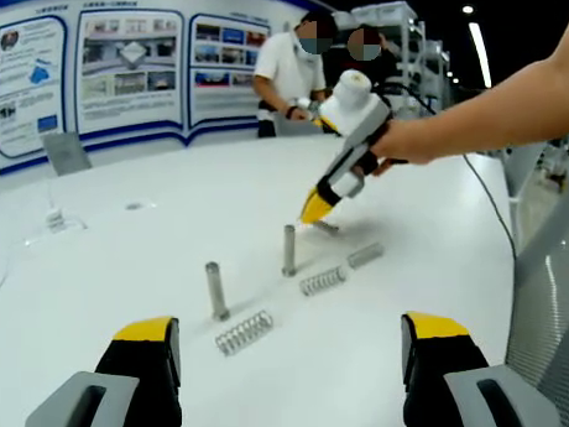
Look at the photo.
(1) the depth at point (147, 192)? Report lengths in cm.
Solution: 55.4 cm from the camera.
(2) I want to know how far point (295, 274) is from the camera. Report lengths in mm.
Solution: 295 mm from the camera.
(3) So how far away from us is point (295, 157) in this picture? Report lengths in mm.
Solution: Roughly 916 mm.
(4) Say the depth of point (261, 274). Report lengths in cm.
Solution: 29.5 cm, roughly.
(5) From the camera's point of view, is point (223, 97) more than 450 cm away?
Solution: no
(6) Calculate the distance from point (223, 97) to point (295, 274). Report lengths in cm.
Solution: Straight line: 250.1 cm.
